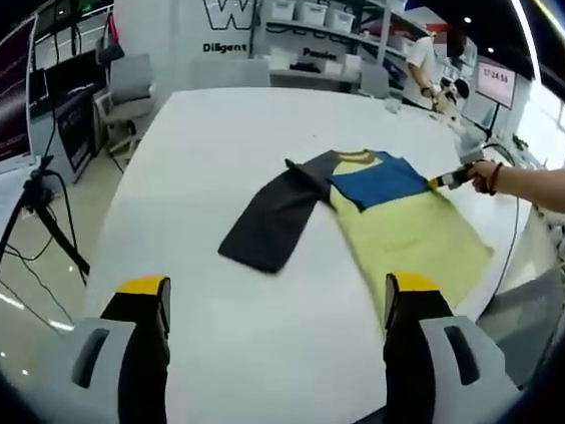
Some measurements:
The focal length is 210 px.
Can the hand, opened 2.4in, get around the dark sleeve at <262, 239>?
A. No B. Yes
A
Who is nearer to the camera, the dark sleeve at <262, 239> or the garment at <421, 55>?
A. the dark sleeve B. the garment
A
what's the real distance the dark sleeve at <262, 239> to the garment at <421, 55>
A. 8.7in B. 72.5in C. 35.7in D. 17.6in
B
